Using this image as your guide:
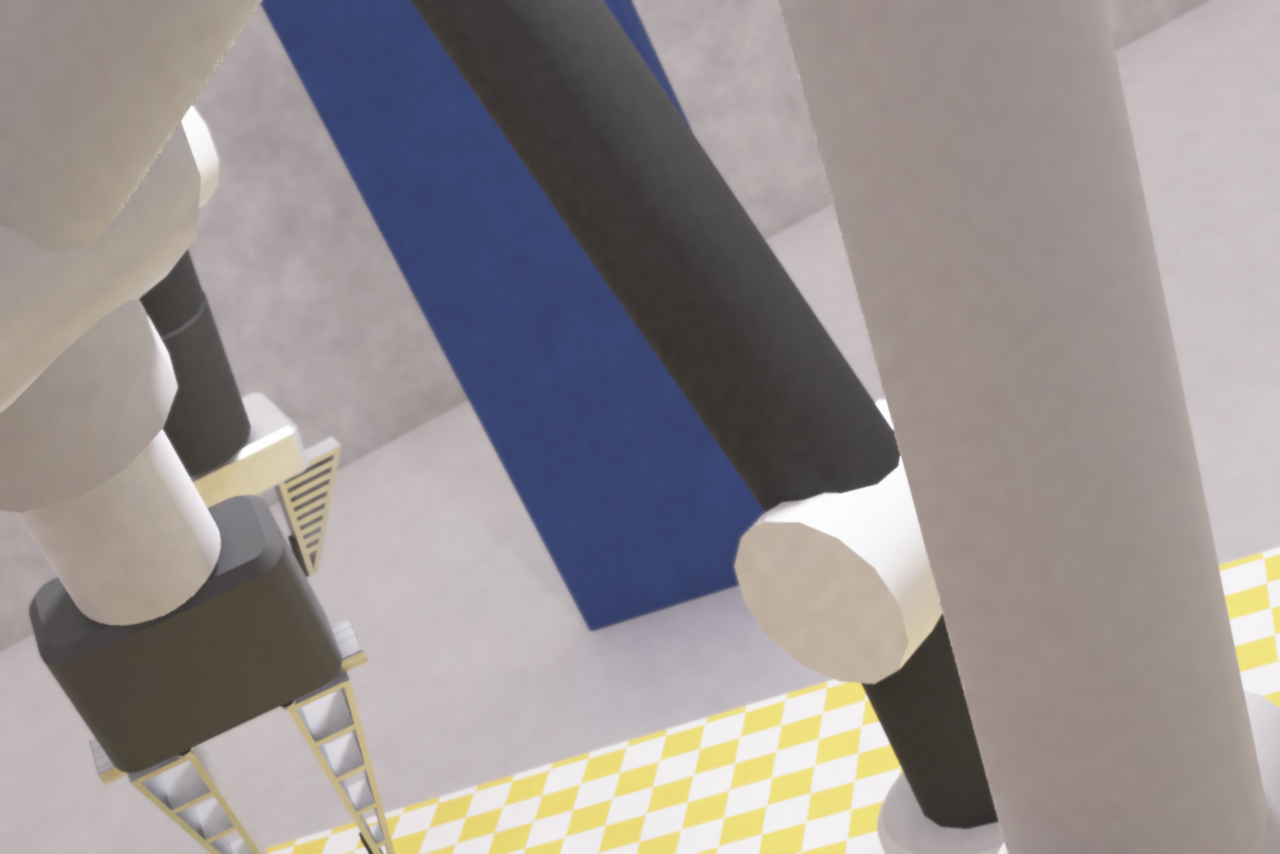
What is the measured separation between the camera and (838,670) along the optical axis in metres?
0.89

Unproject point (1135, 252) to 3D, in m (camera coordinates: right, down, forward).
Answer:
(0.109, -0.039, 0.532)

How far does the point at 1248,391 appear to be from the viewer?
270.6 centimetres

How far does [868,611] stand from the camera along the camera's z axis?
2.821ft

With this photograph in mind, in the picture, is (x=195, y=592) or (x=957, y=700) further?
(x=957, y=700)

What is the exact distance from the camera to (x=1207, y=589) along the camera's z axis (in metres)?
0.58

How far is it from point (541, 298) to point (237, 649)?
200.1 cm

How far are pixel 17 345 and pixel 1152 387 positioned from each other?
0.875 feet

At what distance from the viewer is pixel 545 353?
272.6cm

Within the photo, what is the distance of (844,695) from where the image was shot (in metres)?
1.11

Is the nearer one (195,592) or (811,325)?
(195,592)

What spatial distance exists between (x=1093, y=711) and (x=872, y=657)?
0.30 meters

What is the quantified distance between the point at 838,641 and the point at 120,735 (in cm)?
28.3

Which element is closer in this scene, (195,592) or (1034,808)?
(1034,808)

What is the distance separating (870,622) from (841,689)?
264 mm

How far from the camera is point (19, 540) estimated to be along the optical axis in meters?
3.68

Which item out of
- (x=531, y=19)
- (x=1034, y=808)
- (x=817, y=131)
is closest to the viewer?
(x=817, y=131)

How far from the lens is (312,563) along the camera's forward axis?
122.0cm

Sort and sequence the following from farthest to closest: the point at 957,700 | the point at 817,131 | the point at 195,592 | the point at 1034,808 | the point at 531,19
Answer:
the point at 957,700
the point at 531,19
the point at 195,592
the point at 1034,808
the point at 817,131

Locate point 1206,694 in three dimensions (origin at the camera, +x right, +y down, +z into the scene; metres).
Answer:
(0.137, 0.065, 0.583)

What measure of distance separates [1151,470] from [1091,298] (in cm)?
4.9

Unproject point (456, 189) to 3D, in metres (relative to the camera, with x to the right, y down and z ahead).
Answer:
(-0.202, -0.261, 2.650)

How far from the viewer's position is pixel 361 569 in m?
3.38
